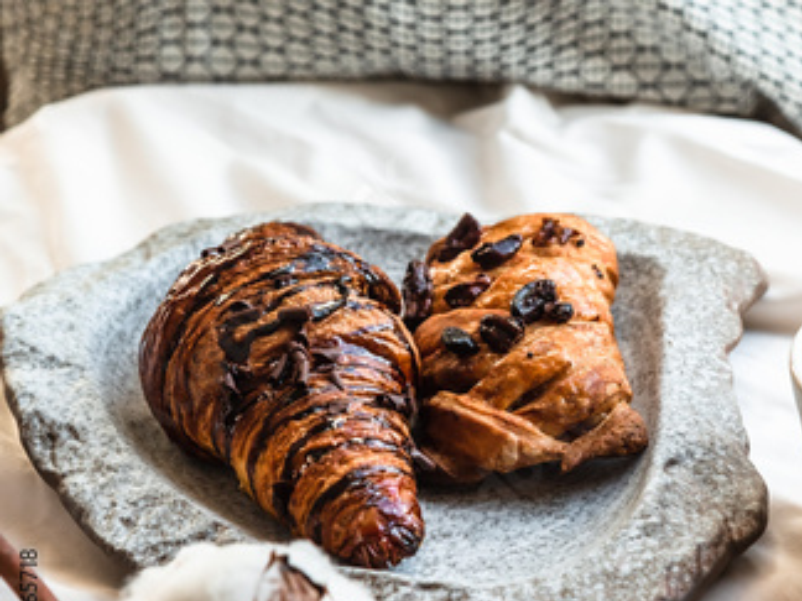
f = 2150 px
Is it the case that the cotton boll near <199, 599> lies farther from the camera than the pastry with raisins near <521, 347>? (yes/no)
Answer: No
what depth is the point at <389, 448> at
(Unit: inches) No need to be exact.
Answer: About 26 inches
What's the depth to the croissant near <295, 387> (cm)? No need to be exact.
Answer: About 67 centimeters
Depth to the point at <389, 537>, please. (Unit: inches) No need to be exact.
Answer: About 25 inches
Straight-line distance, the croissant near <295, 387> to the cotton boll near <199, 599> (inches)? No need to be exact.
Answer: About 6 inches
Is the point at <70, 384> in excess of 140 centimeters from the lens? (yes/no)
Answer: No
